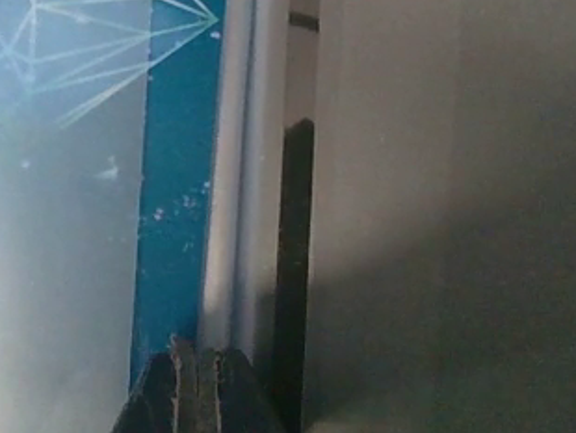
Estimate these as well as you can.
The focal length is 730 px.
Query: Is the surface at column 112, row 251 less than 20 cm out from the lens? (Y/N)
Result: Y
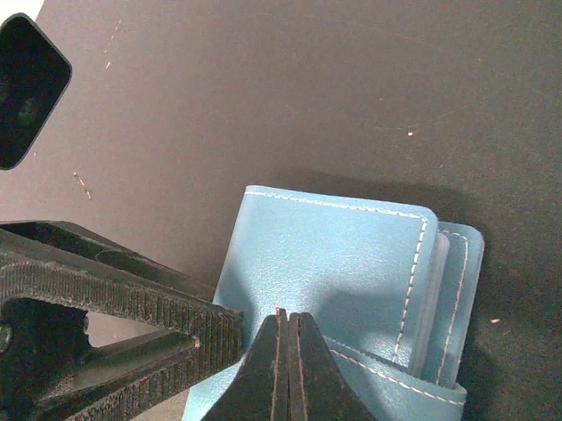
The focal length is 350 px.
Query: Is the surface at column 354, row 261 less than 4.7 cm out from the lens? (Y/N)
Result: N
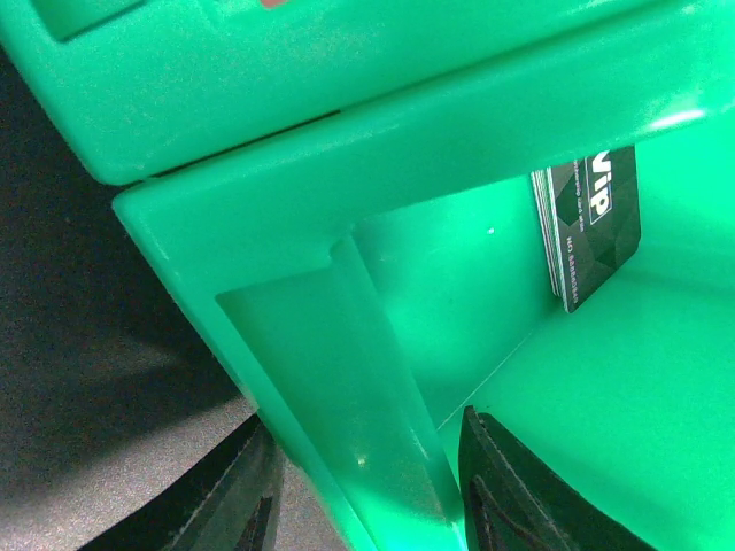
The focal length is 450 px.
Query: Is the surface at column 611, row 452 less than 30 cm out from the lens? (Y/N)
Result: Y
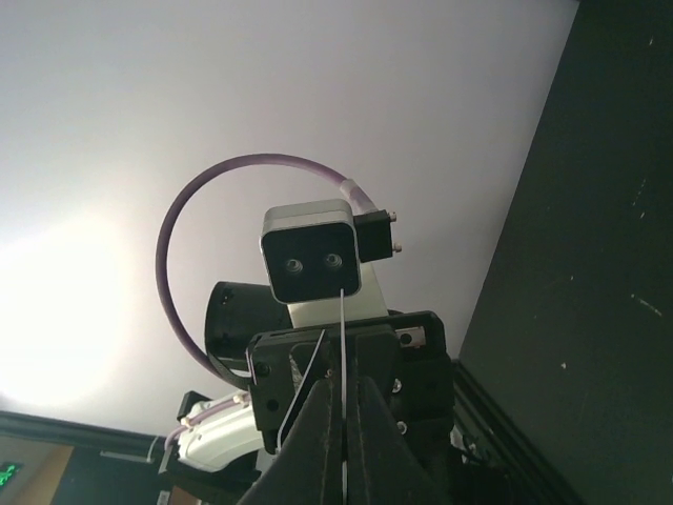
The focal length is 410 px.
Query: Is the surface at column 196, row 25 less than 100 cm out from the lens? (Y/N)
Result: Y
